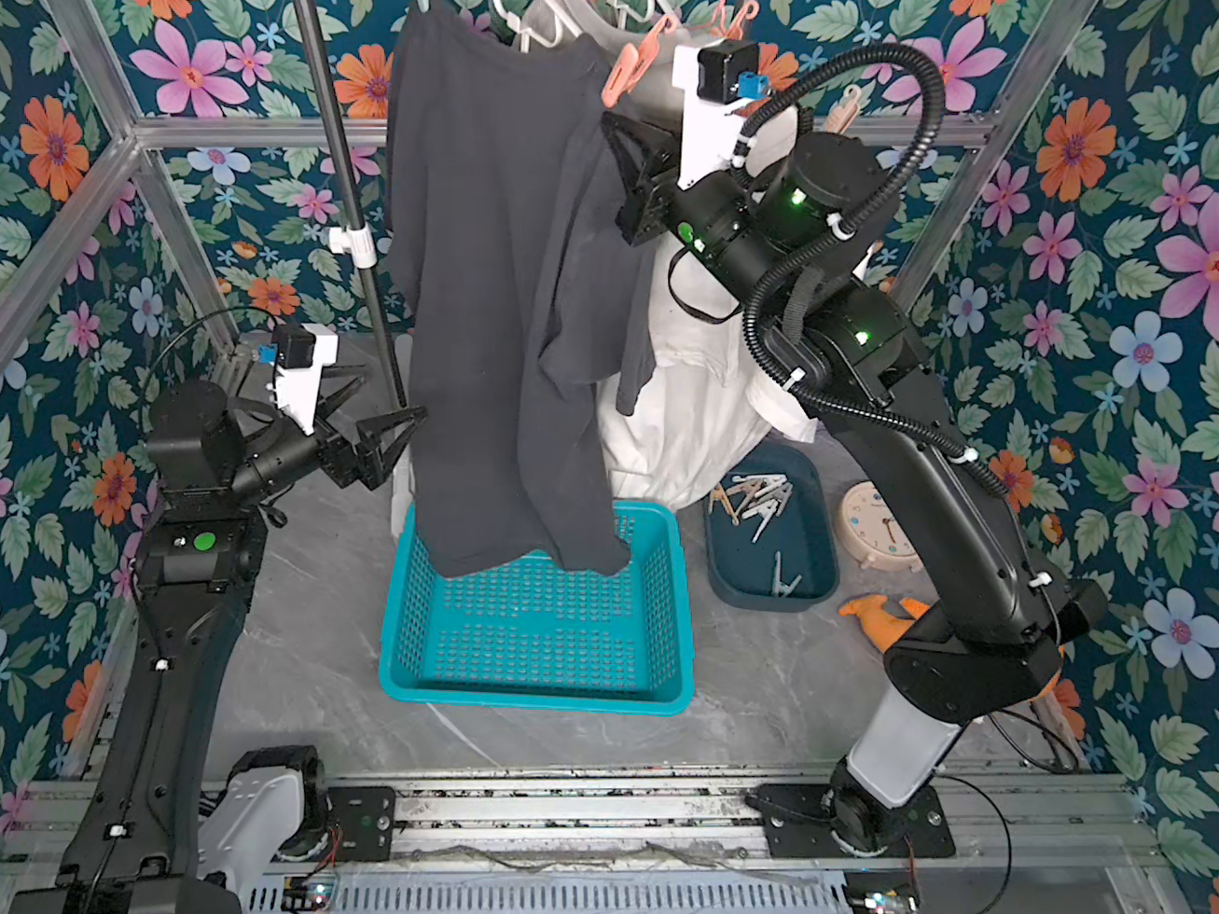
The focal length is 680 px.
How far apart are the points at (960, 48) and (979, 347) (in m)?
0.412
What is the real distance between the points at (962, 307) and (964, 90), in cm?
31.5
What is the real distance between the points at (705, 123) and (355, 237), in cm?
44.1
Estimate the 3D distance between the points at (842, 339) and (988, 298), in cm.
74.6
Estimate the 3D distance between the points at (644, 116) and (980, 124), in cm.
68.9
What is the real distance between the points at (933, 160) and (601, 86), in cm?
73.5
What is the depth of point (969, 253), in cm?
103.5
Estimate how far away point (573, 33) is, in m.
0.530
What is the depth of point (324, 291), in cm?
118.8
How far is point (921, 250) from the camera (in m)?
1.100
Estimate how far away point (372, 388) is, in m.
0.713
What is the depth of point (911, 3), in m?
0.836
